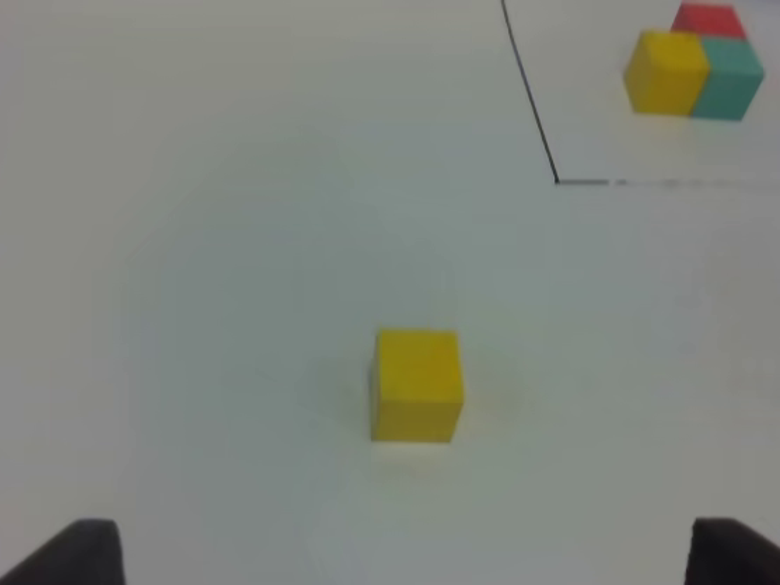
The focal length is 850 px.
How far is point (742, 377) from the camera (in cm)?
45.2
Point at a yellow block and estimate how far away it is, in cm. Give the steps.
Pixel: (667, 73)
Edge pixels: (664, 114), (669, 33)
Size in the image = √((669 - 664)² + (114 - 33)²) = 81 px
Real size ≈ 5.1 cm
Distance = focal length · real size / size in the image = 850 · 5.1 / 81 = 53.5 cm
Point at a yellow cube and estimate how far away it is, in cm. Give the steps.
Pixel: (418, 381)
Edge pixels: (417, 329), (417, 441)
Size in the image = 441 - 329 = 112 px
Real size ≈ 5.3 cm
Distance = focal length · real size / size in the image = 850 · 5.3 / 112 = 40.2 cm
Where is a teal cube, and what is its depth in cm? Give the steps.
Pixel: (735, 77)
Edge pixels: (724, 119), (735, 40)
Size in the image = √((735 - 724)² + (119 - 40)²) = 80 px
Real size ≈ 5.1 cm
Distance = focal length · real size / size in the image = 850 · 5.1 / 80 = 54.2 cm
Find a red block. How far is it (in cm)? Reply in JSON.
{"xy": [713, 24], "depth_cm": 58.5}
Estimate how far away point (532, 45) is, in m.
0.60
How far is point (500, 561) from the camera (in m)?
0.38
